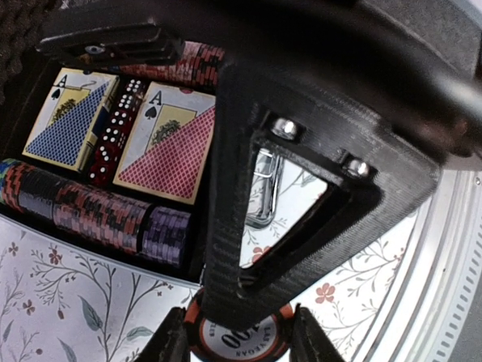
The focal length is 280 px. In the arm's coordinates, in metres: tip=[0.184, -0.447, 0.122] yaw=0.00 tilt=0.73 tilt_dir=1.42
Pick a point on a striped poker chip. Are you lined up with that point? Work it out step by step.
Striped poker chip: pixel (239, 351)
Spot straight below the gripper: (239, 319)
Gap right in the image: about 0.000 m
Gap up in the image: about -0.011 m
Image right, in the arm's axes = (cos(yaw), sin(yaw)) = (cos(0.00), sin(0.00)) = (1.000, 0.000)
Image up, in the arm's axes = (-sin(yaw), cos(yaw)) = (0.000, 1.000)
Move = gap right * image right + gap up * image up = 0.000 * (1.000, 0.000) + (-0.011) * (0.000, 1.000) = (0.000, -0.011) m
Goal = tip + move = (0.184, -0.447) + (0.000, -0.011) = (0.184, -0.458) m
Length of the move = sqrt(0.000^2 + (-0.011)^2) = 0.011 m
Lined up (within 0.02 m)? 0.011 < 0.02, so yes
